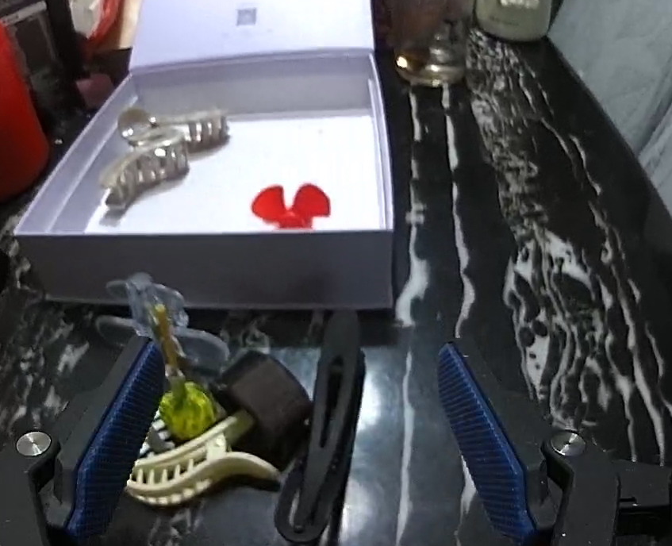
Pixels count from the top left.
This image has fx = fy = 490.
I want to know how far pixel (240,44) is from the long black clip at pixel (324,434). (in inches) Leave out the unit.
13.0
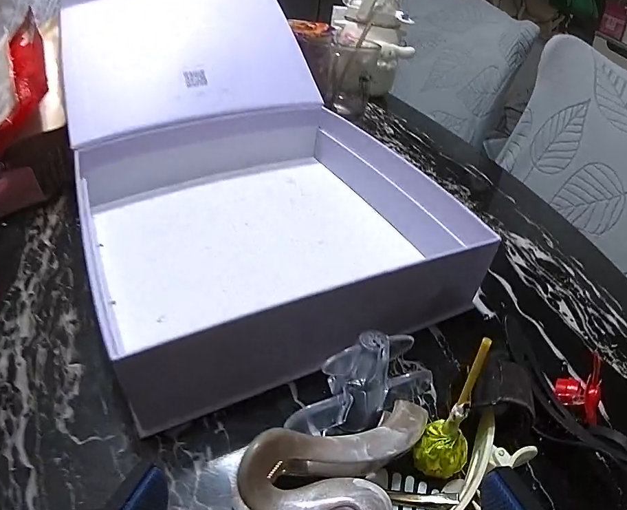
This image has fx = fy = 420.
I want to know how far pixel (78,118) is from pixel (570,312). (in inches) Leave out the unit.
16.4
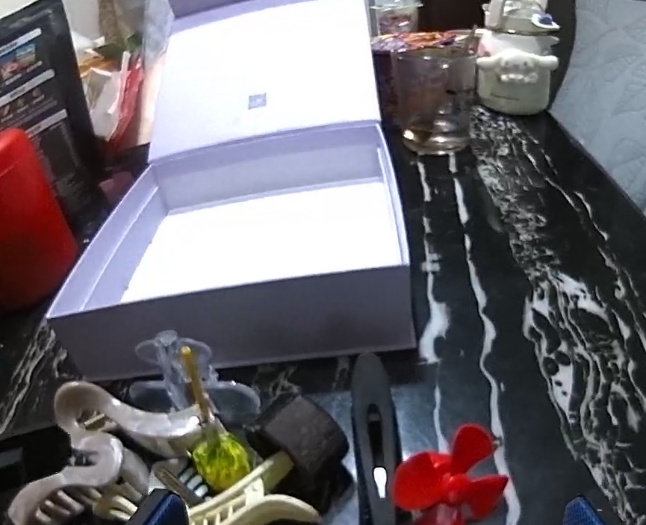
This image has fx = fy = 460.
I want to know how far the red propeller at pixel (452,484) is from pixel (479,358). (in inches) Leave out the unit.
3.8
